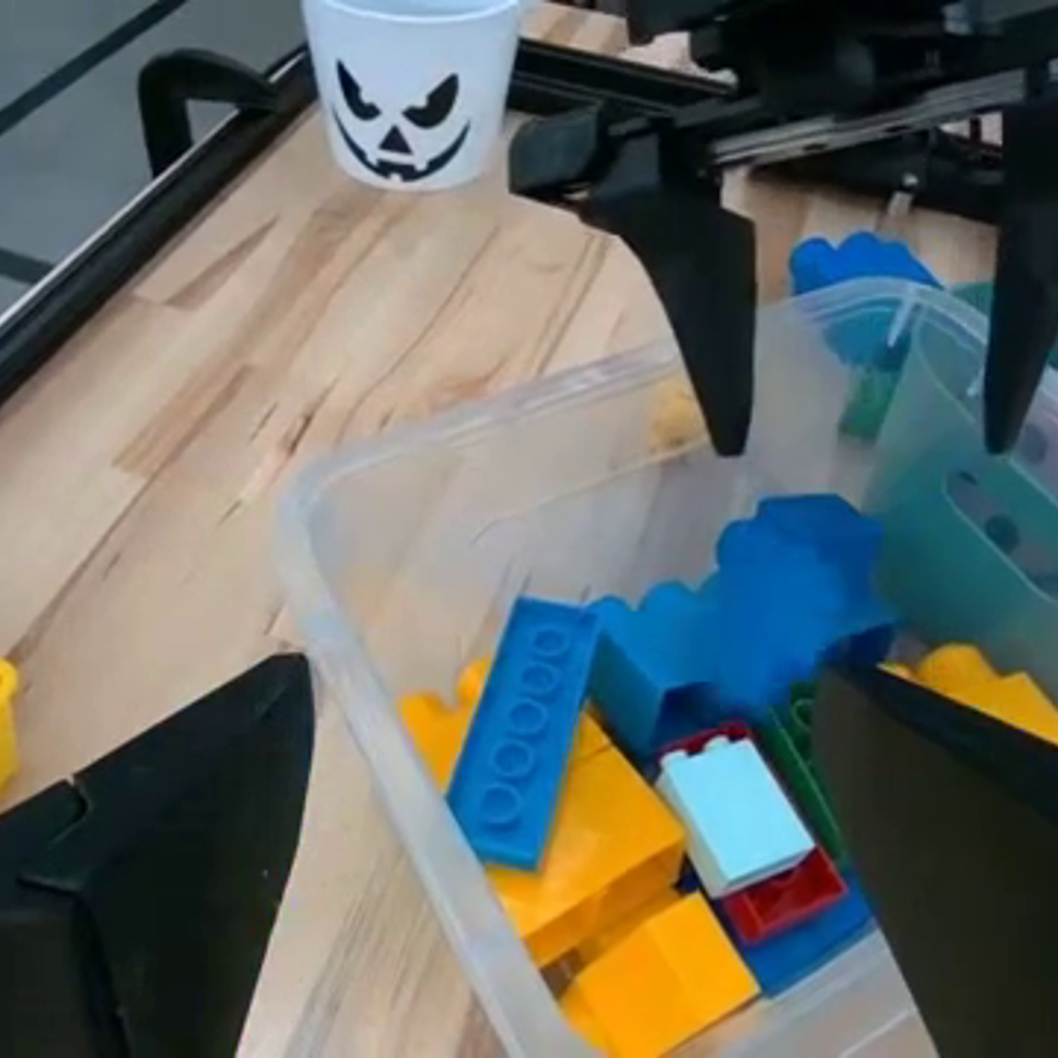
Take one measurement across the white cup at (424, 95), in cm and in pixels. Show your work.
Real size ≈ 11.5 cm
Opposite edges: (321, 95), (506, 95)
Size in the image = 506 − 321 = 185 px
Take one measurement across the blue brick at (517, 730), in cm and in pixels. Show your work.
Real size ≈ 3.2 cm
Opposite edges: (475, 719), (572, 745)
Size in the image = √((572 − 475)² + (745 − 719)²) = 100 px
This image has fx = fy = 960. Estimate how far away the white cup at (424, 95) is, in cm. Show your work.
Distance = focal length × real size ÷ size in the image = 960 × 11.5 ÷ 185 = 59.7 cm
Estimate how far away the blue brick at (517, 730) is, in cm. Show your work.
Distance = focal length × real size ÷ size in the image = 960 × 3.2 ÷ 100 = 30.7 cm
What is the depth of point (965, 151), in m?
0.65
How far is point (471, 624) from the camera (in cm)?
33.3
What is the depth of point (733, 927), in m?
0.30
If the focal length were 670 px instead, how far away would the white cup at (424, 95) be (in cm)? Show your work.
Distance = focal length × real size ÷ size in the image = 670 × 11.5 ÷ 185 = 41.6 cm
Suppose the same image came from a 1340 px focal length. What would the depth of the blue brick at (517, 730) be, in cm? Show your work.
Distance = focal length × real size ÷ size in the image = 1340 × 3.2 ÷ 100 = 42.9 cm
